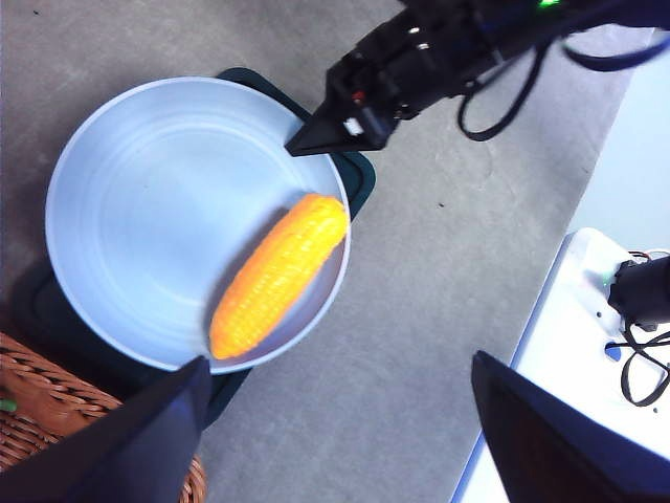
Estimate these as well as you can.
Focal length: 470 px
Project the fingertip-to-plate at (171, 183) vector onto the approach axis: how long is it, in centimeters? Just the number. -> 25.5
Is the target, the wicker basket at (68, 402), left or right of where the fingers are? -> left
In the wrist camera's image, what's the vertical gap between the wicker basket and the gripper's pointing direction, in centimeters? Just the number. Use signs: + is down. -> 10.5
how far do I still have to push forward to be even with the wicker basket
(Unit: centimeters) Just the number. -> 12.1
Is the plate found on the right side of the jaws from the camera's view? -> no
